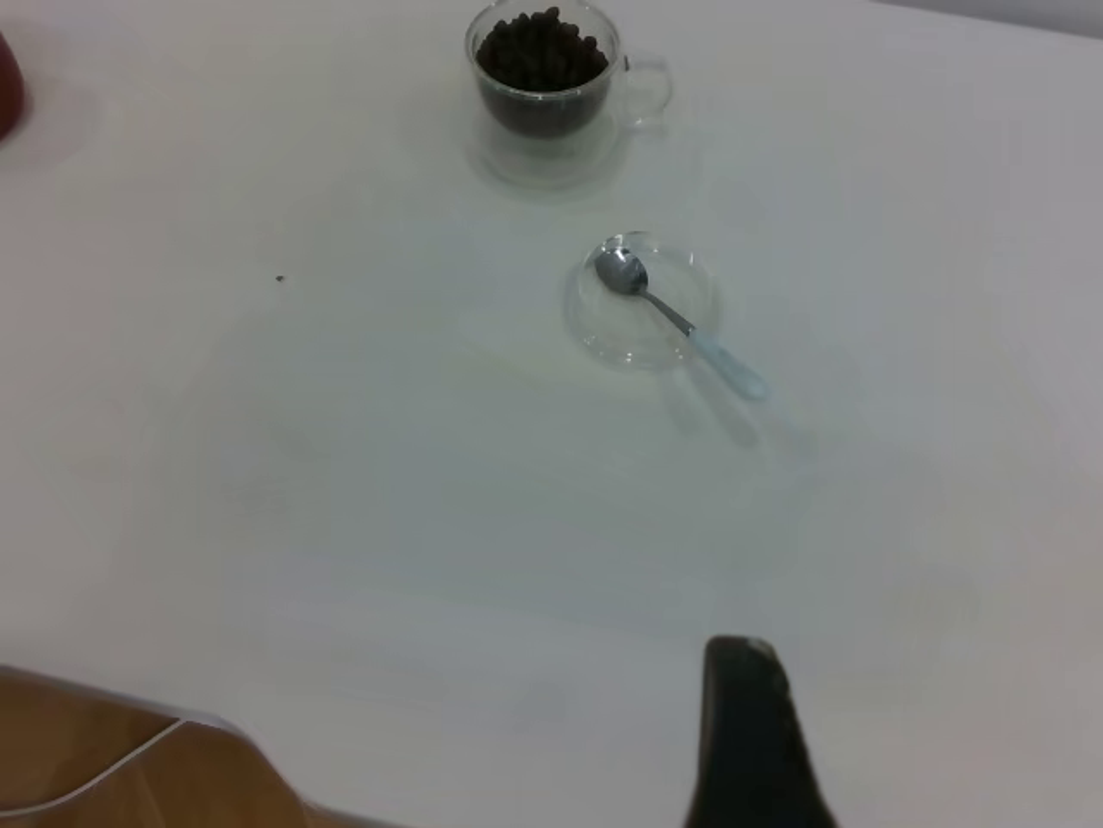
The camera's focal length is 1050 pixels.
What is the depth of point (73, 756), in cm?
121.8
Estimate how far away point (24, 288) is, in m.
0.58
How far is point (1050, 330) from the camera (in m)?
0.57
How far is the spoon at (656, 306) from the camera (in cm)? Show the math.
Physical size ≈ 12.4 cm
Endpoints: (601, 253), (756, 401)
Size in the image = sqrt((756 - 601)^2 + (401 - 253)^2) = 214 px
Depth = focal length * physical size / size in the image = 1050 * 12.4 / 214 = 60.8 cm
